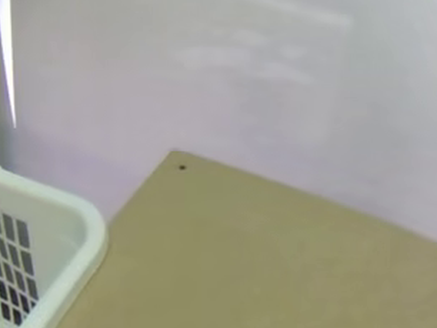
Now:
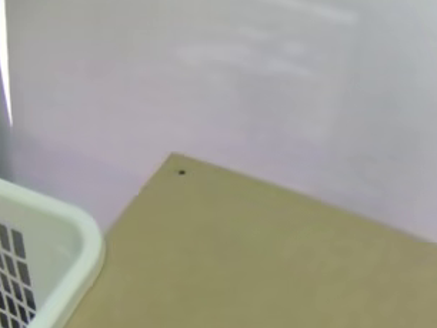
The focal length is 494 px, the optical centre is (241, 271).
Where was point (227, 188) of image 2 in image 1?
[226, 183]
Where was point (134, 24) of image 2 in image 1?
[137, 25]
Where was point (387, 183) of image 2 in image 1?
[381, 180]
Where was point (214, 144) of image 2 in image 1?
[213, 142]
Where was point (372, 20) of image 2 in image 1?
[366, 23]
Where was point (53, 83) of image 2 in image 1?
[57, 81]
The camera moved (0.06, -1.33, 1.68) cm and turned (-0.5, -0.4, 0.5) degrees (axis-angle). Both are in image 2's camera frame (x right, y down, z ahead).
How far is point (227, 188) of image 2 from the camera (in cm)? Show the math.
In image 1: (226, 183)
Lens distortion: small
Corrected for the turn = (226, 183) rotated by (0.5, 0.4, -0.5) degrees = (229, 179)
Shift in y = 179 - 188 = -9 px, too small to triangulate
Estimated depth ≈ 47.6 cm
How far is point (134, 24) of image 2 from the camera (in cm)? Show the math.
In image 1: (137, 25)
Lens distortion: too large to triangulate
Estimated depth ≈ 53.7 cm
